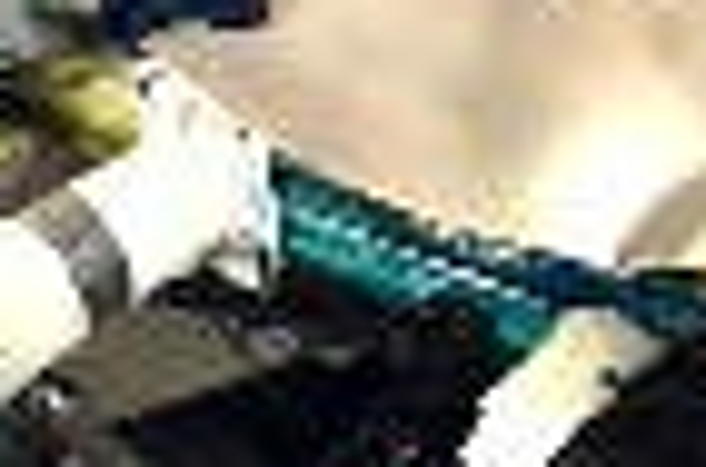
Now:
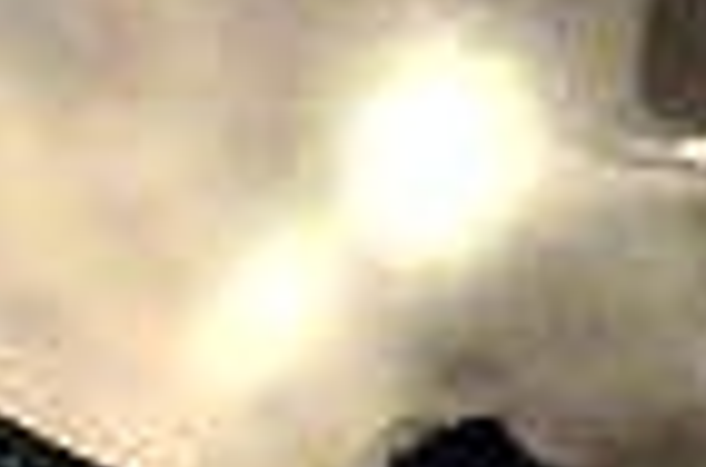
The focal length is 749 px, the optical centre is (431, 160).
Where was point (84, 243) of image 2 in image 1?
[481, 102]
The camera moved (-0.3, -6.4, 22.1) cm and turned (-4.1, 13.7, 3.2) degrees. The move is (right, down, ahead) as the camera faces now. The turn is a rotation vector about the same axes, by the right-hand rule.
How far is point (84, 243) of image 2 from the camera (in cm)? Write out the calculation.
Same point in image 1: (481, 102)
Lens distortion: too large to triangulate
Estimated depth: about 12.0 cm
